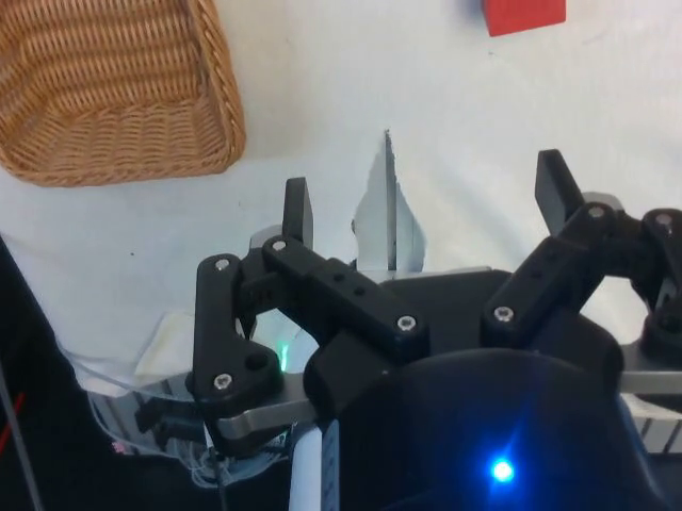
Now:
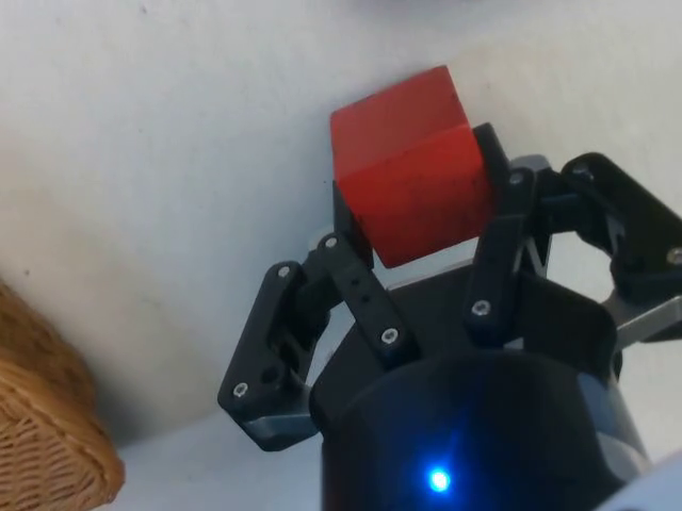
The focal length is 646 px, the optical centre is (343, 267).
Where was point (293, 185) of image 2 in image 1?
out of view
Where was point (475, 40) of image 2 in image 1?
out of view
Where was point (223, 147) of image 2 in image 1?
out of view
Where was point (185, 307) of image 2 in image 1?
[311, 55]
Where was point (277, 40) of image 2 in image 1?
out of view
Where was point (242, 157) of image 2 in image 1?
out of view
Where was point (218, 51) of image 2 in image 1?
out of view
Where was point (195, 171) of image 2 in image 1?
out of view
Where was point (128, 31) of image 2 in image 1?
out of view
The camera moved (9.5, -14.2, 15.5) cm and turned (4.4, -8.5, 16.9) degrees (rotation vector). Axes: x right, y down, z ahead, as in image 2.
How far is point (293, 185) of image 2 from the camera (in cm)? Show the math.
Match in image 1: out of view, so can't triangulate
Depth by eye ≈ 30.8 cm
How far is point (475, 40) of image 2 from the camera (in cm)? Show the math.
Match in image 1: out of view, so can't triangulate
Depth by eye ≈ 26.9 cm
